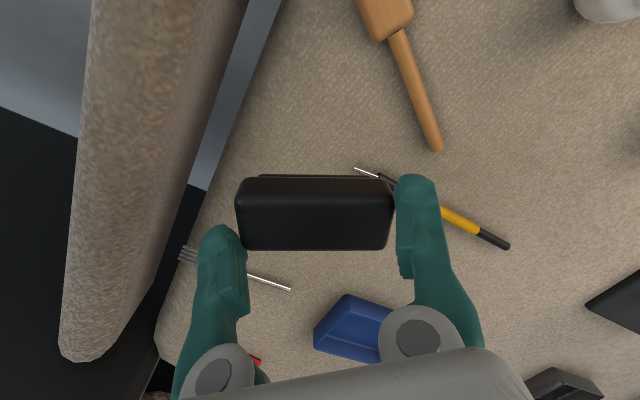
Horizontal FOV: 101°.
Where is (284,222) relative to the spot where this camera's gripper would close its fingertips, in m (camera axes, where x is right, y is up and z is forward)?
(-0.013, -0.001, -0.010)

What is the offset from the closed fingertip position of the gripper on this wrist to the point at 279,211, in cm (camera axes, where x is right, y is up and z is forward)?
(-1.5, 0.4, -1.3)

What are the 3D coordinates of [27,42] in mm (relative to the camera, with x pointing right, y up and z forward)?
(-924, 497, 830)

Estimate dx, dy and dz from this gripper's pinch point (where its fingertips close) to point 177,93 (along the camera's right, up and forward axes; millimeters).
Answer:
(-99, 84, 64)

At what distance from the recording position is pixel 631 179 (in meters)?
0.262

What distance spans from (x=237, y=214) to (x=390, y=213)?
65 millimetres

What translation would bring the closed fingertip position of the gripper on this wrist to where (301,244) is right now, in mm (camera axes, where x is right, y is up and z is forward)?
(-6, -12, -3)

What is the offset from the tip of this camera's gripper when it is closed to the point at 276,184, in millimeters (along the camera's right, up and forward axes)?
(-17, 15, -7)

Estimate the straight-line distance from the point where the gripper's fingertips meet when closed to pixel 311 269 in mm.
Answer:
201

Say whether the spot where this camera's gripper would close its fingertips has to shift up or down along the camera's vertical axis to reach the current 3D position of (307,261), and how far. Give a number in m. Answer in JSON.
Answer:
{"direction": "down", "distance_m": 0.062}

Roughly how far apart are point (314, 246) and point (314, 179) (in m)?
0.031

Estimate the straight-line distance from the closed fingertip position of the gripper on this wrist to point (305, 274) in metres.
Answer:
0.208

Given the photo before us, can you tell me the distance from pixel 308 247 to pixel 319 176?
0.115 ft

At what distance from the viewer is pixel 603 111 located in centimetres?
22.5

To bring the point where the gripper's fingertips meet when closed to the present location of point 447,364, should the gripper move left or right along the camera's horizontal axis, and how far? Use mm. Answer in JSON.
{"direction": "right", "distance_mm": 22}

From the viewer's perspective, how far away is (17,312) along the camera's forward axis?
36.4cm

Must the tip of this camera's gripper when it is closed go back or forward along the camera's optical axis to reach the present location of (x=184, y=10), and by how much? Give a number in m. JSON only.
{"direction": "forward", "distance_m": 0.032}

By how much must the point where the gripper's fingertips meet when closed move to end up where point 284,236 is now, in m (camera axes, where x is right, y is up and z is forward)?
(-0.014, -0.008, -0.006)

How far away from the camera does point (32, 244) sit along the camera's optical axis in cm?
43.8

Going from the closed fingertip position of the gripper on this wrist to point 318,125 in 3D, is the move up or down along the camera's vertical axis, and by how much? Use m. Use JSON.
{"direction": "up", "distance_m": 0.071}
